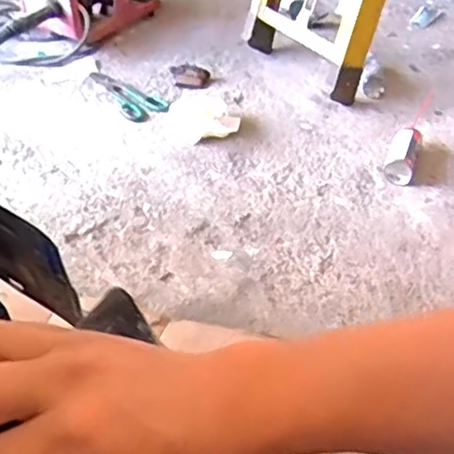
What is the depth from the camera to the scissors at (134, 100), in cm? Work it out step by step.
Edges: (90, 75), (168, 110)
Real span across the view: about 23.2 cm
Apparent span = sqrt((168 - 90)^2 + (110 - 75)^2) = 85 px
Focal length: about 610 px
Distance = focal length * real span / apparent span = 610 * 23.2 / 85 = 166.5 cm
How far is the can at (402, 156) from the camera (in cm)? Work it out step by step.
Edges: (410, 126), (395, 185)
Real span across the view: about 14.5 cm
Apparent span = sqrt((410 - 395)^2 + (185 - 126)^2) = 61 px
Distance = focal length * real span / apparent span = 610 * 14.5 / 61 = 145.0 cm
